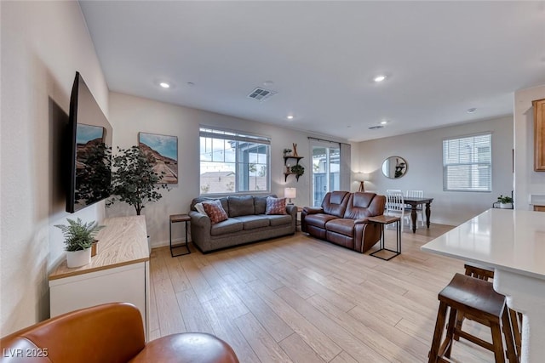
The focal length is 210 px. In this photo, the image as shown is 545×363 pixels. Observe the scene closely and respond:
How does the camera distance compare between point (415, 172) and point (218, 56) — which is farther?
point (415, 172)

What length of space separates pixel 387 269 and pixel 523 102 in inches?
129

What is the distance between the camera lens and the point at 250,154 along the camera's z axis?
4.91 metres

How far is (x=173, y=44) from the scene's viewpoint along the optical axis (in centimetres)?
217

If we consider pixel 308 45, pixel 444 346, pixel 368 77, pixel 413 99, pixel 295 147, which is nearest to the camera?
pixel 444 346

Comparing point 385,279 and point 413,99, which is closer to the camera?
point 385,279

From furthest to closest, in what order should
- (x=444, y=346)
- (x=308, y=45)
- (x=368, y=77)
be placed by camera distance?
(x=368, y=77)
(x=308, y=45)
(x=444, y=346)

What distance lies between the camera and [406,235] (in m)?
4.45

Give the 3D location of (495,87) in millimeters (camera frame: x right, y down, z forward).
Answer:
(3316, -1407, 3080)

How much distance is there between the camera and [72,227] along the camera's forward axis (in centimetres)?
118

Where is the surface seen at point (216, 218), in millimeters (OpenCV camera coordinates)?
(-973, 653, 3607)

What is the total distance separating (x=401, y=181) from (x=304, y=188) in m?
3.06

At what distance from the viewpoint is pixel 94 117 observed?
5.52 ft

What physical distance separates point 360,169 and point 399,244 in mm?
4459

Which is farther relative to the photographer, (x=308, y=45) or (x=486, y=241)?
(x=308, y=45)

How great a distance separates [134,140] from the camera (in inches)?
138

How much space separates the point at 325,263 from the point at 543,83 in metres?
4.02

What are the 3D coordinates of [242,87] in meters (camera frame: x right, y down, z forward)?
(-0.45, -1.42, 3.11)

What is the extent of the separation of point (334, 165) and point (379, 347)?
5.66 m

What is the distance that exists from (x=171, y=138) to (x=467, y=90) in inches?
196

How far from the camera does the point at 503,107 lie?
3.99 metres

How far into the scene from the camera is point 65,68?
1447mm

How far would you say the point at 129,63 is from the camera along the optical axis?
8.26 feet
